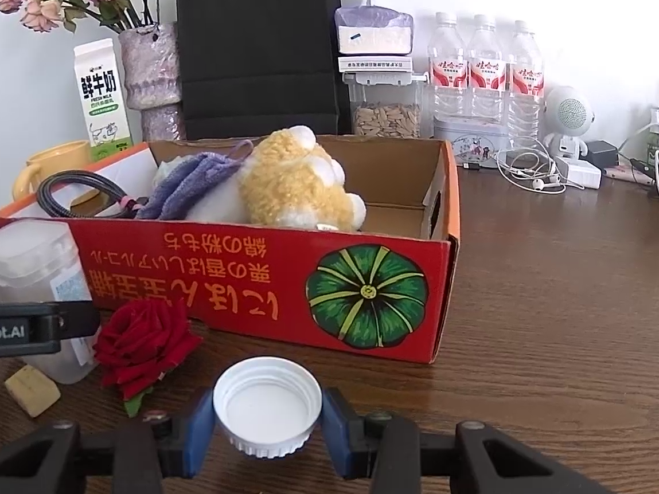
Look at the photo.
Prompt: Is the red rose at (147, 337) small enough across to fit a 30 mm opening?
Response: No

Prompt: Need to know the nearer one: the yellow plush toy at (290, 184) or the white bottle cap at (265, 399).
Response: The white bottle cap

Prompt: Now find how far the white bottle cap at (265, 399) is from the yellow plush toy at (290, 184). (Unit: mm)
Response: 112 mm

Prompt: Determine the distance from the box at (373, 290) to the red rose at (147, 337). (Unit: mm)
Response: 111 mm

